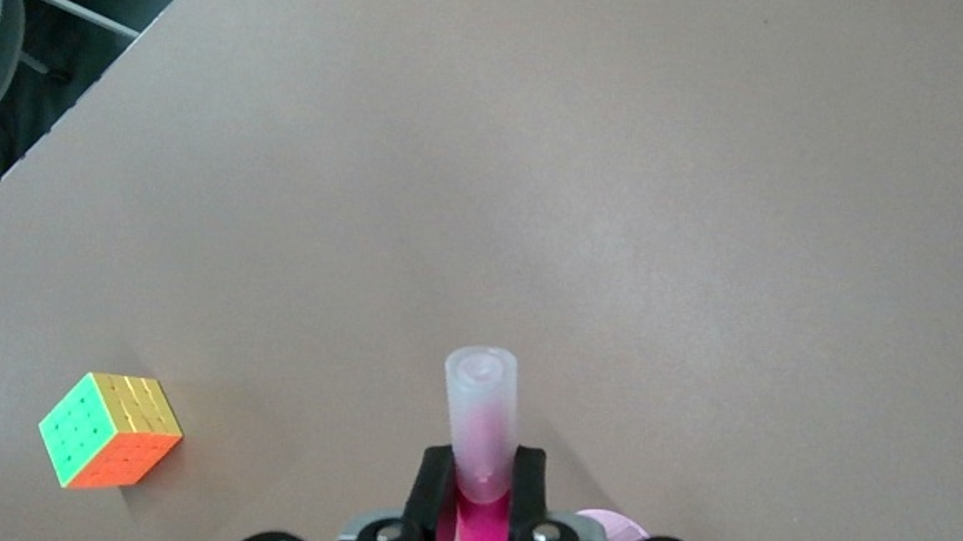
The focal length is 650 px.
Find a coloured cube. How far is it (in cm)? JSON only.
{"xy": [110, 430], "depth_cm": 45.2}
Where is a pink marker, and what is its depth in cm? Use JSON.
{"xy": [479, 372], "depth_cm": 13.9}
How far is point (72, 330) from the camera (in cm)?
57.7
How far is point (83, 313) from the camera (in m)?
0.577
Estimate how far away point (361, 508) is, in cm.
43.5
